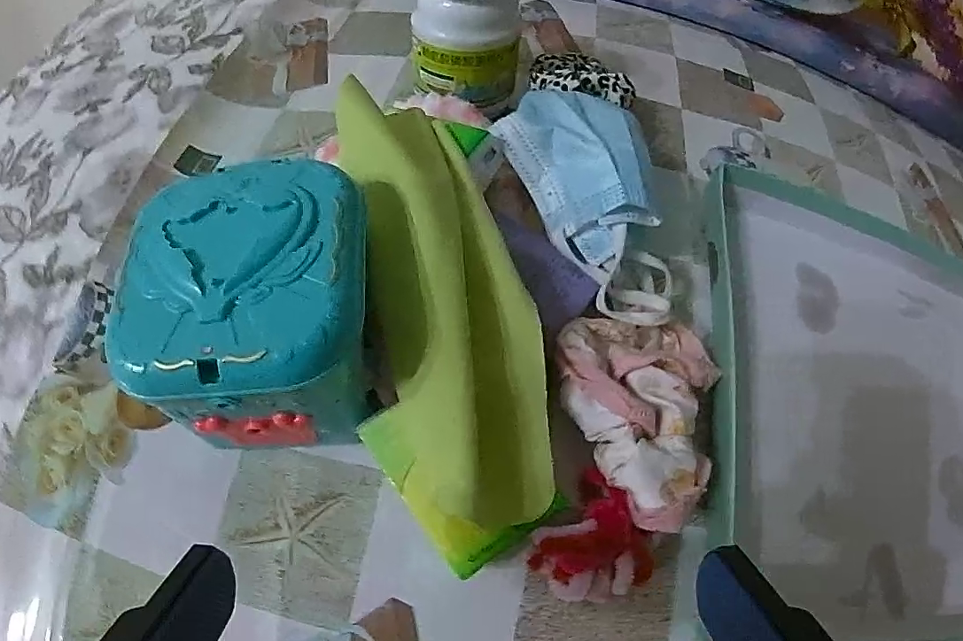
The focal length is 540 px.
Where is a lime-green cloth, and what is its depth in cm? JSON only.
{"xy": [463, 443], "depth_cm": 16.1}
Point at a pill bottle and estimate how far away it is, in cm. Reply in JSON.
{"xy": [468, 3], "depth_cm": 21.3}
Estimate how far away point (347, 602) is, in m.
0.19
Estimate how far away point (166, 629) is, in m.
0.07
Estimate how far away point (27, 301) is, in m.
0.24
